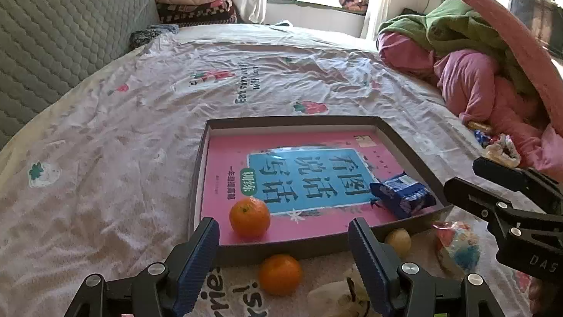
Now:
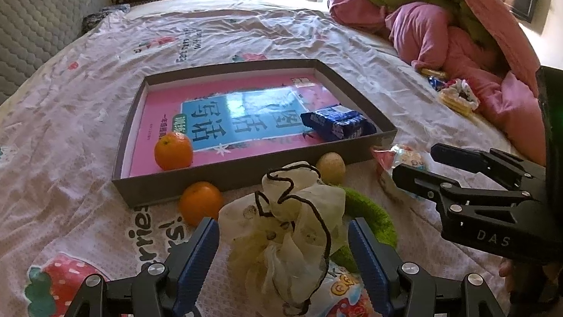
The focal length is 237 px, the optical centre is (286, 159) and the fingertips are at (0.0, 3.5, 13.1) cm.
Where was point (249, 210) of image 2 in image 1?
[343, 299]
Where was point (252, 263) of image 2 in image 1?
out of view
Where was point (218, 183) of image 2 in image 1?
[297, 255]
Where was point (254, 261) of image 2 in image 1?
out of view
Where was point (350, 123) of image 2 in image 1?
[417, 198]
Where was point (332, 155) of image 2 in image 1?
[401, 232]
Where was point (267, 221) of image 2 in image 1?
[354, 304]
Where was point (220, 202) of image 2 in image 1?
[301, 277]
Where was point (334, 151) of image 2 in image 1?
[403, 227]
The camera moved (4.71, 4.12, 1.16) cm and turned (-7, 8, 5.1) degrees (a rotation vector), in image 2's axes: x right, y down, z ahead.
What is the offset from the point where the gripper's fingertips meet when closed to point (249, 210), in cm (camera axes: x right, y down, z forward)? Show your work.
Match in image 1: (343, 299)
Lens distortion: too large to triangulate
Depth ≈ 13.5 cm
Right of the camera = (x - centre x) × depth / focal length = (249 - 286) × 13.5 / 237 = -2.1 cm
Down from the camera = (y - centre y) × depth / focal length = (210 - 159) × 13.5 / 237 = 2.9 cm
Offset = (right, down, depth) - fingertips = (-2.1, 2.9, 13.5) - (0.0, 3.5, 13.1) = (-2.1, -0.6, 0.4) cm
Between the fingers? maybe
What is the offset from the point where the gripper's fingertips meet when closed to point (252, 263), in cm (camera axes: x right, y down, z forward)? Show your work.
Match in image 1: out of view, so can't triangulate
Depth ≈ 12.5 cm
Right of the camera ≈ -1.9 cm
Down from the camera ≈ 5.9 cm
Offset = (right, down, depth) - fingertips = (-1.9, 5.9, 12.5) - (0.0, 3.5, 13.1) = (-1.9, 2.4, -0.6) cm
Between the fingers? no
